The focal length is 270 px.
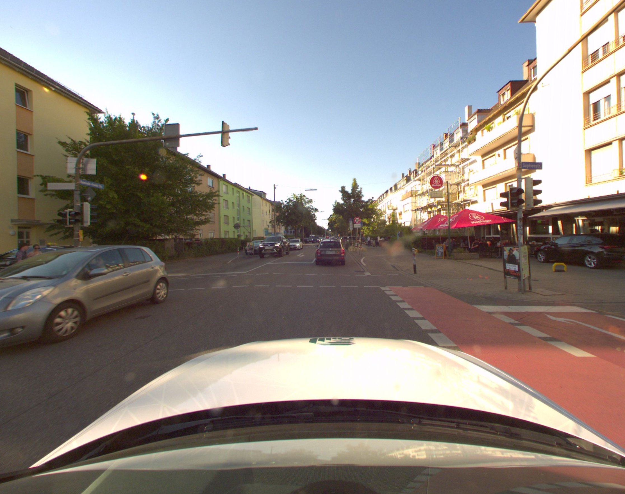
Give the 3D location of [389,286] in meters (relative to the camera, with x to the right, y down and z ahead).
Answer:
(2.44, 1.21, 8.44)

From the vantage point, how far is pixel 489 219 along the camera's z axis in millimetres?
16325

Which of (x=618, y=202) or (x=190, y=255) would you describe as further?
(x=190, y=255)

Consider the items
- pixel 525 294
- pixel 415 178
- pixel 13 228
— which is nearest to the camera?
pixel 525 294

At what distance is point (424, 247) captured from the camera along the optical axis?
21.7m

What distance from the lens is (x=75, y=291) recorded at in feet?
16.0

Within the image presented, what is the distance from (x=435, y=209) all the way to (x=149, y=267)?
104ft

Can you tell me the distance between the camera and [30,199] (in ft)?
59.3

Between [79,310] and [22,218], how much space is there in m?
18.9

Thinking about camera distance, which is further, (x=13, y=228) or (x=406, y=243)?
(x=406, y=243)

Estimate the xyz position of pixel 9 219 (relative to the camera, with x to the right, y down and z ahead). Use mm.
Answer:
(-17623, -1656, 16946)

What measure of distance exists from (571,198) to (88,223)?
22.2 meters

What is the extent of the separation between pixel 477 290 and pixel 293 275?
665cm

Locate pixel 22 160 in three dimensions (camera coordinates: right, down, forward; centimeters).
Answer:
(-1775, -529, 1760)

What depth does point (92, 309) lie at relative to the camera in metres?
5.16

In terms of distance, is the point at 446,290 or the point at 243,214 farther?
the point at 243,214

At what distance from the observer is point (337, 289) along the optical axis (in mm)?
7925

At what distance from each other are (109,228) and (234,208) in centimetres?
3772

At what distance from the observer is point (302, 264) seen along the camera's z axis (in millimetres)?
16065

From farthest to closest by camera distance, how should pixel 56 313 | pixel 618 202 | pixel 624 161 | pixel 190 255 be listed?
pixel 190 255 > pixel 624 161 > pixel 618 202 > pixel 56 313

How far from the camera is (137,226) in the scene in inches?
690

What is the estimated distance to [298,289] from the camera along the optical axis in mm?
8026

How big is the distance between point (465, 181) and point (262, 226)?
5675cm
